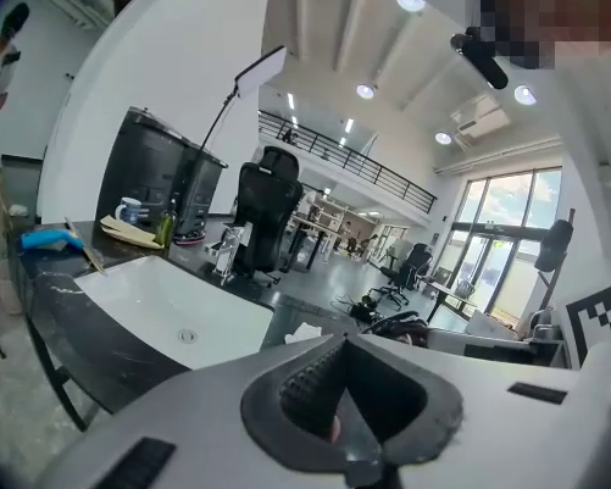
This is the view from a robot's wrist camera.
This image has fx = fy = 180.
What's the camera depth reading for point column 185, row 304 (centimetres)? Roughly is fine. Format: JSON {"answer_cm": 42}
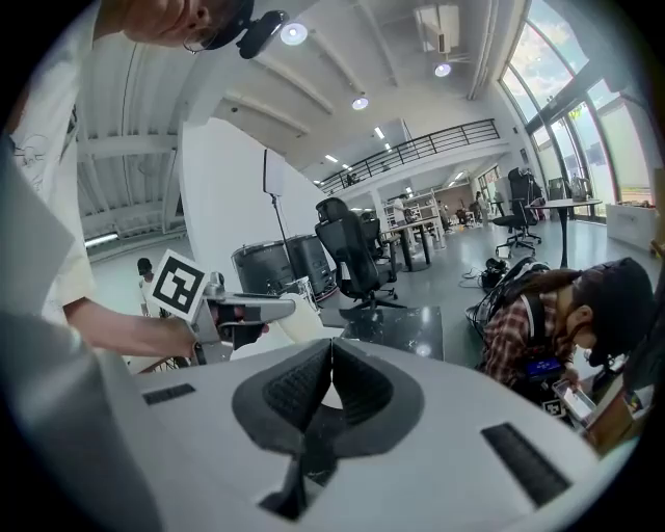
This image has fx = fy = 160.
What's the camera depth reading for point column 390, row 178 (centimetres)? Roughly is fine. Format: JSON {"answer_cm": 488}
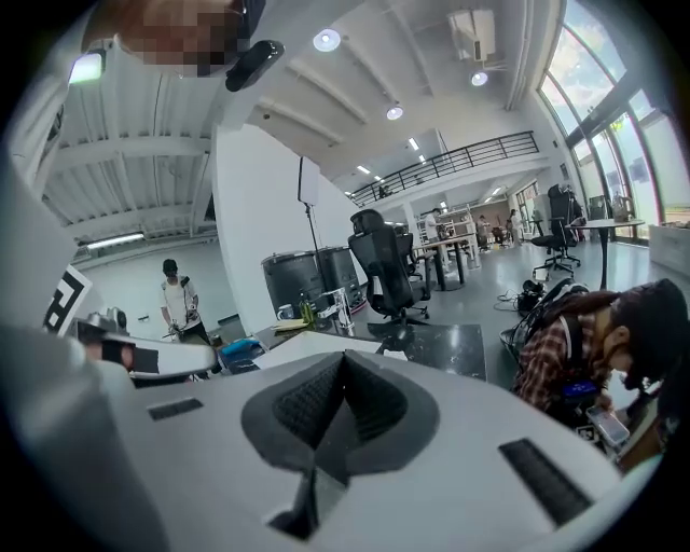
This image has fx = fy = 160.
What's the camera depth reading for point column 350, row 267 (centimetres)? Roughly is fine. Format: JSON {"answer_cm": 253}
